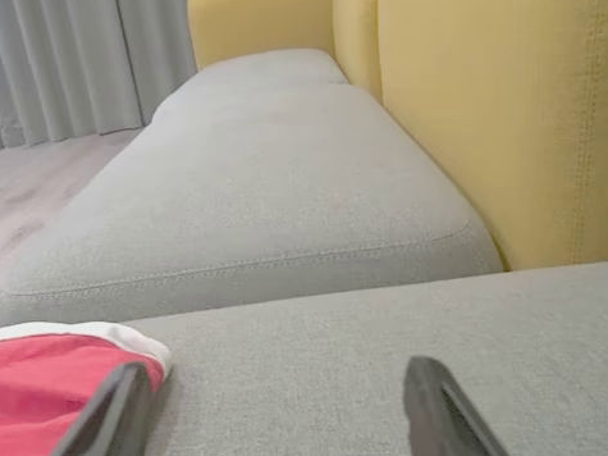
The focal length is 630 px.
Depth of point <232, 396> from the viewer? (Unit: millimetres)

About 323 mm.

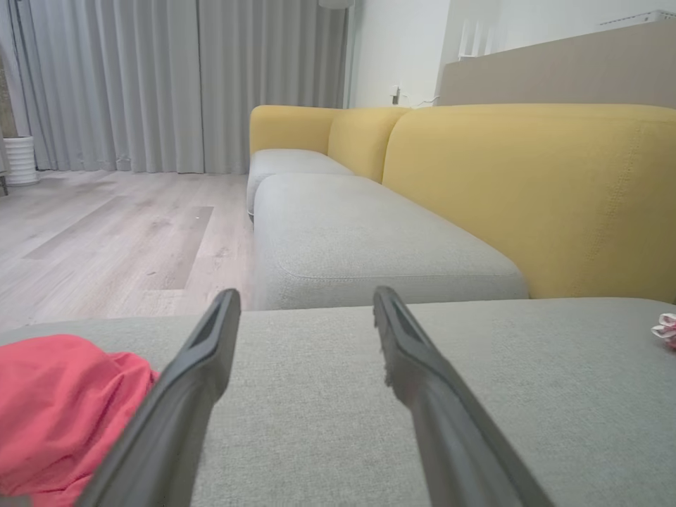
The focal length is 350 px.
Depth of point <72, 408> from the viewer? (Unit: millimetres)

About 209 mm.

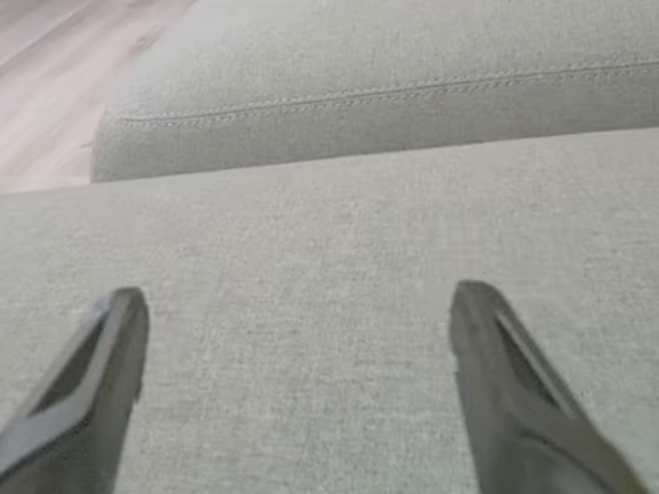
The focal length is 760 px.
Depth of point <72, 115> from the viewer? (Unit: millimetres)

About 1618 mm.

